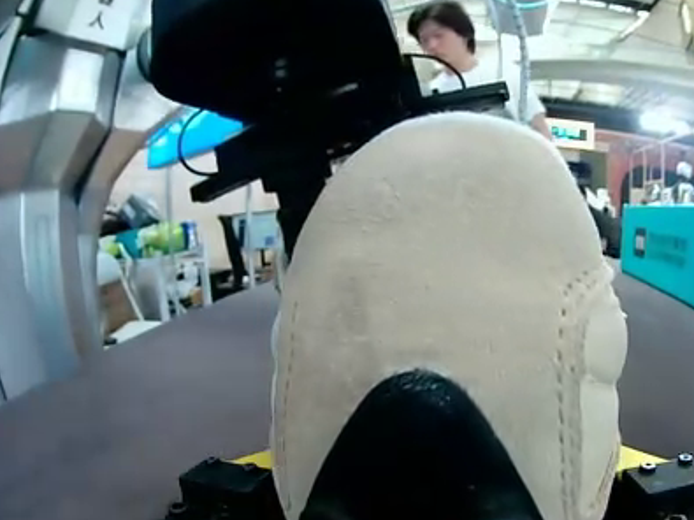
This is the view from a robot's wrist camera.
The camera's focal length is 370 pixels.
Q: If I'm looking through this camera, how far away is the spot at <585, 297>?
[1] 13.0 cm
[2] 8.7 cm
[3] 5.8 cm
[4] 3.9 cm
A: 3
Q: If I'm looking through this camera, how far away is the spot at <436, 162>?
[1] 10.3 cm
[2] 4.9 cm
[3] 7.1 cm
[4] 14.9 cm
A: 3
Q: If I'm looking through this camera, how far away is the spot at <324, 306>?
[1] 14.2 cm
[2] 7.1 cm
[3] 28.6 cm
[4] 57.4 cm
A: 2
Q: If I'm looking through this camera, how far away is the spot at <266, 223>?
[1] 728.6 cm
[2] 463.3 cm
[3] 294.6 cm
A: 3
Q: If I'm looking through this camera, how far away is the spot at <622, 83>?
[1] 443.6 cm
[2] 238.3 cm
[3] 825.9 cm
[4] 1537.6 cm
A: 1
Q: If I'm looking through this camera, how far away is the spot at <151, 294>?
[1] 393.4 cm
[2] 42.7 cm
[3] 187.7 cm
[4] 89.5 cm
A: 3
